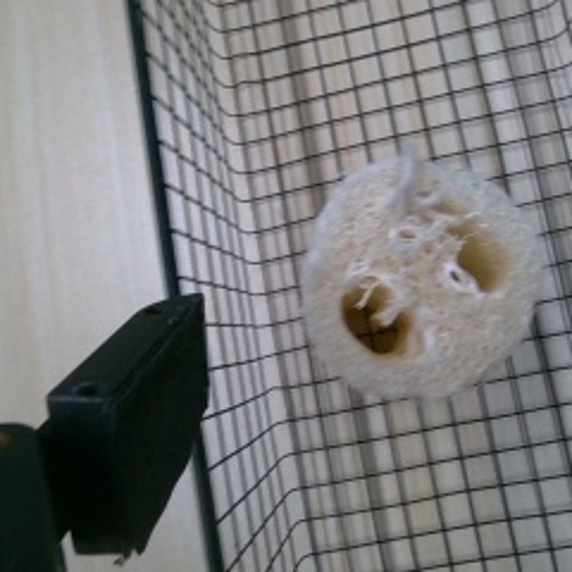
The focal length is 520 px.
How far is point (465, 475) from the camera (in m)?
0.201
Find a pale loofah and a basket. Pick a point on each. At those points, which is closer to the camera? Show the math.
Pale loofah: pixel (423, 265), depth ≈ 12.9 cm
Basket: pixel (551, 94), depth ≈ 21.0 cm
Depths: 12.9 < 21.0
Closer: pale loofah
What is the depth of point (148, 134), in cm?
14.2
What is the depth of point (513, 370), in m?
0.203
